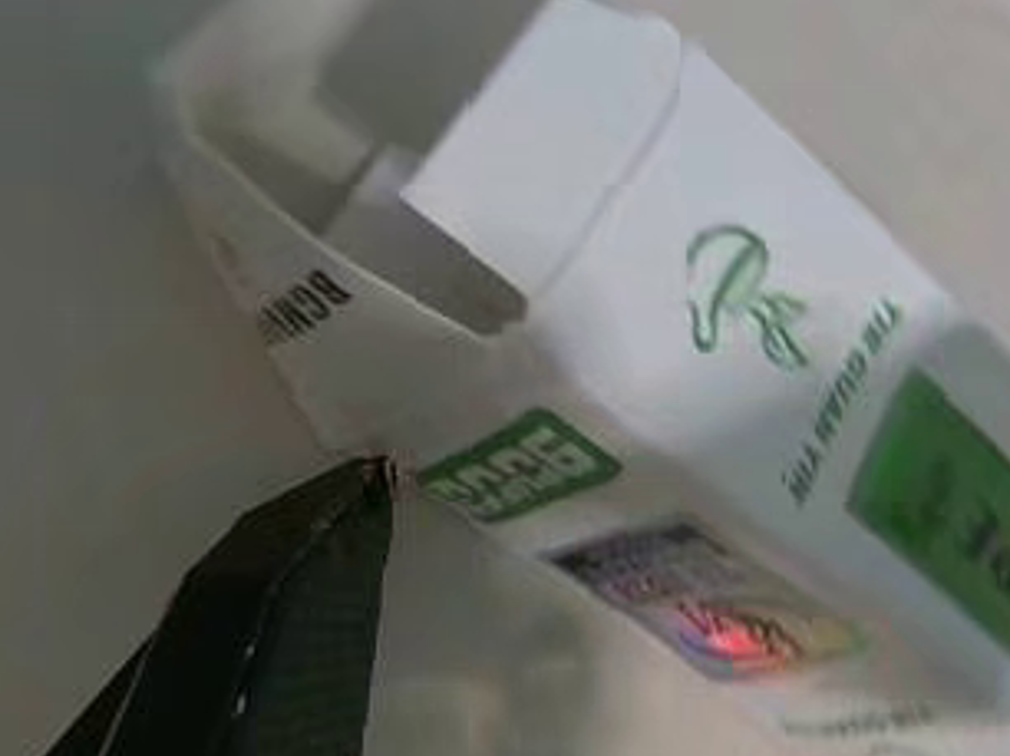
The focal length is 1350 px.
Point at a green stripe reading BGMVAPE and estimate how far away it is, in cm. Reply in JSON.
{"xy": [939, 493], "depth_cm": 11.3}
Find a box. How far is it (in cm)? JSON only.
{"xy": [589, 292], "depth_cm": 9.6}
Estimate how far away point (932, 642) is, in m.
0.112
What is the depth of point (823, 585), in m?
0.108
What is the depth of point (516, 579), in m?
0.125
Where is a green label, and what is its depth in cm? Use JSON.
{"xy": [536, 460], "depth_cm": 10.6}
